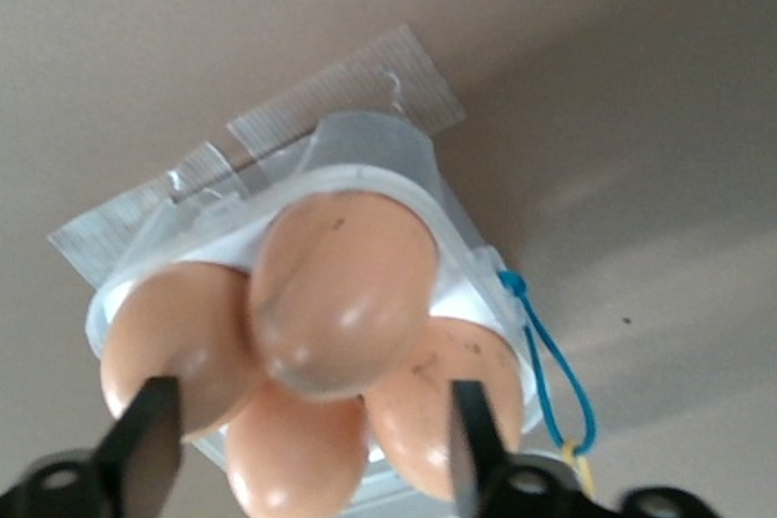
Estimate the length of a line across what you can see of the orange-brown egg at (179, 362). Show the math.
Real span ≈ 4.0 cm
Edge pixels: (162, 270), (194, 436)
Span in the image = √((194 - 162)² + (436 - 270)²) = 169 px
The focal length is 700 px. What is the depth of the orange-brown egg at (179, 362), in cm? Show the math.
Distance from the camera = focal length × real span / span in the image = 700 × 4.0 / 169 = 16.6 cm
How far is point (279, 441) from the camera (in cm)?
17.5
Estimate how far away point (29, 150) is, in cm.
19.8
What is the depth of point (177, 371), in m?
0.16
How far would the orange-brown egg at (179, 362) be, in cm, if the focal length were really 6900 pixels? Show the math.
Distance from the camera = focal length × real span / span in the image = 6900 × 4.0 / 169 = 163.3 cm
